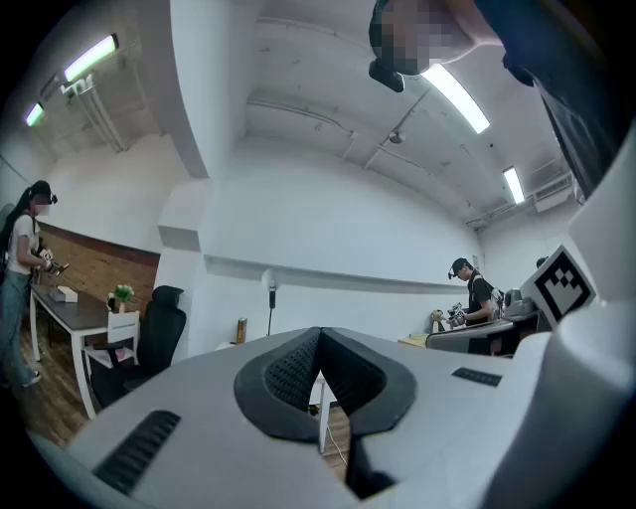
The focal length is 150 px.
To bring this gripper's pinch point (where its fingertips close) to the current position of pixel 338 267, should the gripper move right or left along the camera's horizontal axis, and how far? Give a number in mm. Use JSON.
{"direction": "right", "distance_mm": 180}

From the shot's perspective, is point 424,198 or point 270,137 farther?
point 424,198

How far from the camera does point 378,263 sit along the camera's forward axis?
1.63 m

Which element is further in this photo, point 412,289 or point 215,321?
point 412,289

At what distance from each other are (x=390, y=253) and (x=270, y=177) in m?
1.63

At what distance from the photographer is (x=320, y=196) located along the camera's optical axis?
5.306 feet

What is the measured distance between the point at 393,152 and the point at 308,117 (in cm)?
119.7

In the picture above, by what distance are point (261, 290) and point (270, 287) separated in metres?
0.42

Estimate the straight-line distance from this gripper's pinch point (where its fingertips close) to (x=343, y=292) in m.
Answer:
1.53

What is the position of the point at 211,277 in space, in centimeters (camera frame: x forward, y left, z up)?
(119.9, 99.2, -22.0)

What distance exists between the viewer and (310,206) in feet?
5.06

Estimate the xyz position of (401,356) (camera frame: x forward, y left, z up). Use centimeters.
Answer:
(6.3, -4.3, -5.3)

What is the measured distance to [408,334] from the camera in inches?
67.23

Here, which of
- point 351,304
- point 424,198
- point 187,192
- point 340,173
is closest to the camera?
point 187,192

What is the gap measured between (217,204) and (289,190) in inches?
29.28

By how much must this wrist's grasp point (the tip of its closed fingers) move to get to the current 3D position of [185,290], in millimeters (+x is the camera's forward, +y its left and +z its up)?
(840, 1079, -242)

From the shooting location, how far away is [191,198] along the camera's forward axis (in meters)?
1.00

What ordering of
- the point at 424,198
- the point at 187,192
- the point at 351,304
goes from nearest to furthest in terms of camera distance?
the point at 187,192 < the point at 351,304 < the point at 424,198

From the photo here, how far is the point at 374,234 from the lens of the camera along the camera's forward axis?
5.654 ft

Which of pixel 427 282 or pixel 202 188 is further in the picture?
pixel 427 282

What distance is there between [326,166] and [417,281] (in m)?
1.94

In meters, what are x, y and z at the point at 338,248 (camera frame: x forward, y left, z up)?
(1.518, -0.196, 0.061)

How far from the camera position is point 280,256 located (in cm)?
131.0

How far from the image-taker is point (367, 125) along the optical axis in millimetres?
1422

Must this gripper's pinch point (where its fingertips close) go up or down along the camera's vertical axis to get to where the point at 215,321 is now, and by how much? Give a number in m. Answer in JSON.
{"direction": "down", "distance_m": 0.549}

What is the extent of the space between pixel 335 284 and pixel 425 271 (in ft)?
4.55

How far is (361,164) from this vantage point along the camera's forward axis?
1.99 meters
